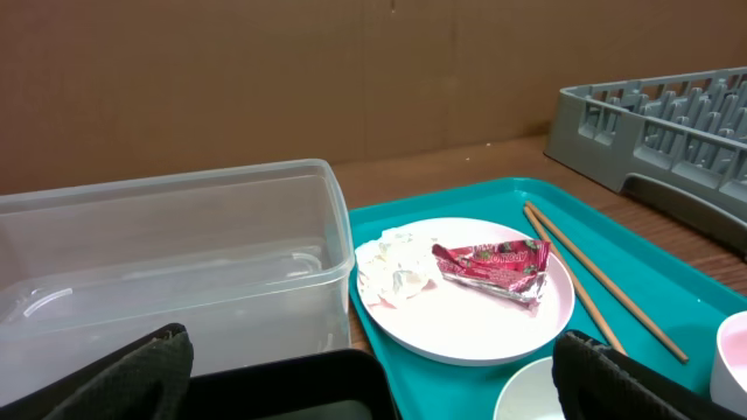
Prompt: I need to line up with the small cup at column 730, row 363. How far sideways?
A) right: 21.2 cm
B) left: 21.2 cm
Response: A)

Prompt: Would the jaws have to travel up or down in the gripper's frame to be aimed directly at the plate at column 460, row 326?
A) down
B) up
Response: A)

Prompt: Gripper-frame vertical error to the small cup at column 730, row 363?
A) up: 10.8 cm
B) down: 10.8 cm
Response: B)

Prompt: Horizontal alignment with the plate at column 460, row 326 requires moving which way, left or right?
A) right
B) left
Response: A)

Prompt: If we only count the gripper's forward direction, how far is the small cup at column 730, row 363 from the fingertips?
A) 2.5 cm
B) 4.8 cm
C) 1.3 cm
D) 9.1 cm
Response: D)

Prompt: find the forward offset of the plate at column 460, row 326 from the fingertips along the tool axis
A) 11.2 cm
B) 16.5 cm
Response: B)

